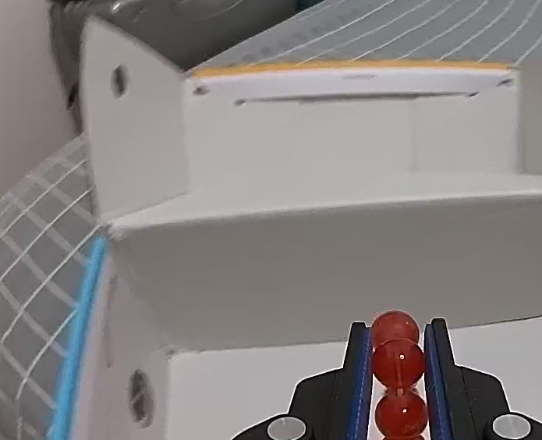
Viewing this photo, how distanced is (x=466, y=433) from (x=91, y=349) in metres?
0.190

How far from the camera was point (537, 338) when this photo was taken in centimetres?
29.6

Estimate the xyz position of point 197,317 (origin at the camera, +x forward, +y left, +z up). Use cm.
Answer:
(30.4, 4.9, -6.1)

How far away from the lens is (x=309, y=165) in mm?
467

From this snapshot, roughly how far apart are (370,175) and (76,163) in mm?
329

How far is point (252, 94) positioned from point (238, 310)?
0.799 feet

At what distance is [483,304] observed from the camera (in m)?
0.297

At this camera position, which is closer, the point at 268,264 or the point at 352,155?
the point at 268,264

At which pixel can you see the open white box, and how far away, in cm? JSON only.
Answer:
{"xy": [384, 213], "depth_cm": 24.5}

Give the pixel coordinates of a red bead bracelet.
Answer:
[400, 408]

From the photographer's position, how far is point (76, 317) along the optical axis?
0.700ft

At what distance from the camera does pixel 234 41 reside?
85.4 centimetres

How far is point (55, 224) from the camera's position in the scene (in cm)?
44.6

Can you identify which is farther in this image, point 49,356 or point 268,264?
point 49,356

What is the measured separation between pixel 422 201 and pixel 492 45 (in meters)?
0.636

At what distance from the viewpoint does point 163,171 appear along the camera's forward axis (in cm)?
38.7

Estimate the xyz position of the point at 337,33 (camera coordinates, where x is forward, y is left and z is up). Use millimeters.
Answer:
(782, -103, 323)

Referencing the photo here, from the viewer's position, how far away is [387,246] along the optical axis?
26.1 cm

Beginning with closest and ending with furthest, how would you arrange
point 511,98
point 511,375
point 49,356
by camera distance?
point 511,375 < point 49,356 < point 511,98
